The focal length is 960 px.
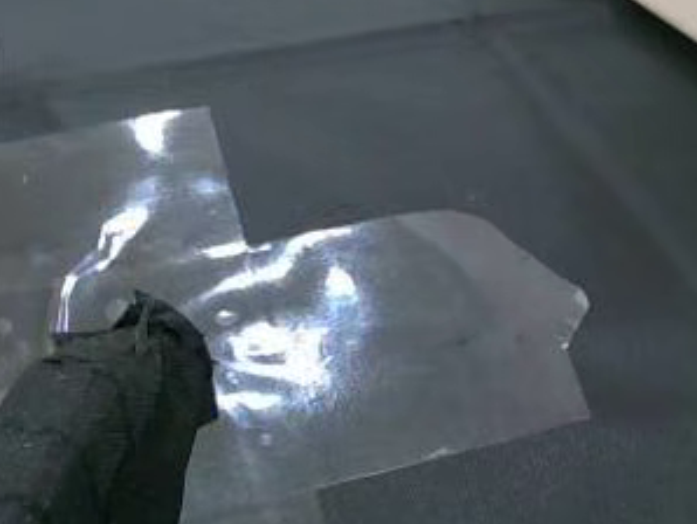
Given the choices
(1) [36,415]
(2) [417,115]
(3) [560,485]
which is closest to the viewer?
(1) [36,415]

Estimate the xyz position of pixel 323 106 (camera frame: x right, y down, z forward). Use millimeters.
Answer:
(-6, -39, 236)

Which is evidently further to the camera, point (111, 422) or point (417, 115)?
point (417, 115)

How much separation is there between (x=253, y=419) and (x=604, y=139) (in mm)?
110

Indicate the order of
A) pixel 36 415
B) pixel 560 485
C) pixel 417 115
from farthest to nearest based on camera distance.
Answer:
pixel 417 115 → pixel 560 485 → pixel 36 415

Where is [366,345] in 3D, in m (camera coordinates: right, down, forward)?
(0.004, 0.016, 0.181)

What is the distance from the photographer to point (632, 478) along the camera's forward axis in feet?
0.518

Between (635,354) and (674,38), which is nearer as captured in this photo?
(635,354)

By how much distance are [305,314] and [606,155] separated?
84mm

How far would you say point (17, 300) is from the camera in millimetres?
194

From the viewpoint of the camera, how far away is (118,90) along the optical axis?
243 millimetres

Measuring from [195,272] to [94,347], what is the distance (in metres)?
0.107

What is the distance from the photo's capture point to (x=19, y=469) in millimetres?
71

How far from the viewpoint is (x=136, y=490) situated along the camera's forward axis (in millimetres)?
83

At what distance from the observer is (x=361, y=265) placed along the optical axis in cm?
19.6

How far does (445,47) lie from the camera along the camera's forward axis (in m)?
0.252

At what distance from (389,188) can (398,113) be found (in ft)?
0.094

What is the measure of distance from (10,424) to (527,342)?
0.120 meters

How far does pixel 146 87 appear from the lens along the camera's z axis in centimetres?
24.3

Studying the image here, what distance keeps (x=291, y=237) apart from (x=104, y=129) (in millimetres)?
60

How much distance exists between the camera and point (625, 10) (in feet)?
0.861

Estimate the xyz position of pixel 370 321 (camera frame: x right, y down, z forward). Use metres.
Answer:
(0.005, 0.012, 0.185)

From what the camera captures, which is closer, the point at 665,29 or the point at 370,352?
the point at 370,352
